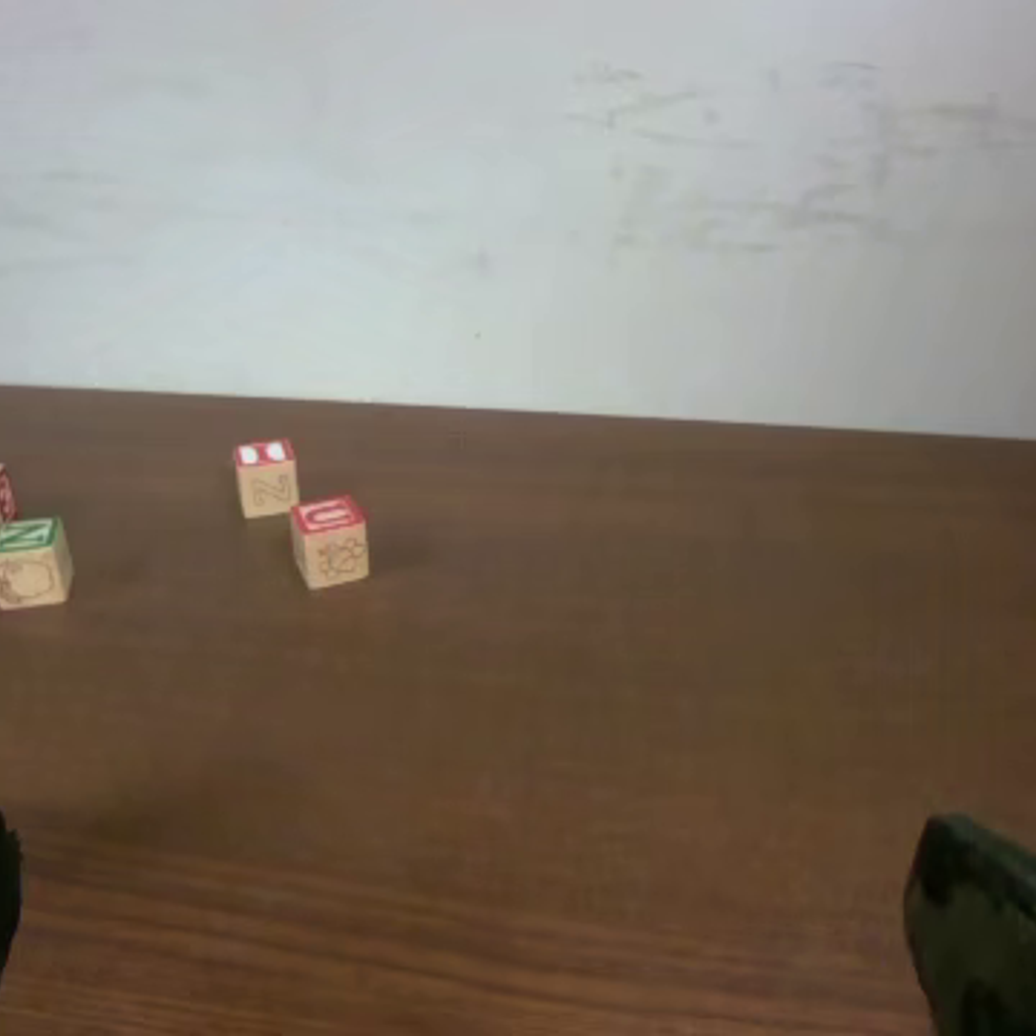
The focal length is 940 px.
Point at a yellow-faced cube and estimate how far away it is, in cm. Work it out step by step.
Location: (27, 548)
Edges: (22, 523), (33, 606)
Size in the image = sqrt((33 - 22)**2 + (606 - 523)**2) = 84 px
Physical size ~ 3.9 cm
Distance = focal length * physical size / size in the image = 940 * 3.9 / 84 = 43.6 cm
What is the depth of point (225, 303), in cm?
62.2
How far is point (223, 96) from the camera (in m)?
0.554
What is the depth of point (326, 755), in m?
0.349
